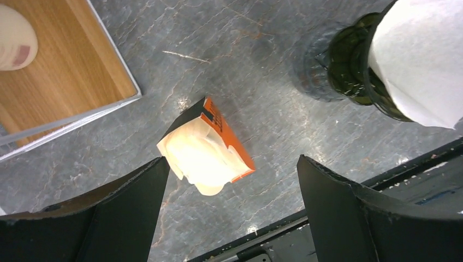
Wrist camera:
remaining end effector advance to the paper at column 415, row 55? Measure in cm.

6.3 cm

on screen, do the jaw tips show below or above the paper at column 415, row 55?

below

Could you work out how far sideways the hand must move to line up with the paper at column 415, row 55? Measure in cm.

12.8 cm right

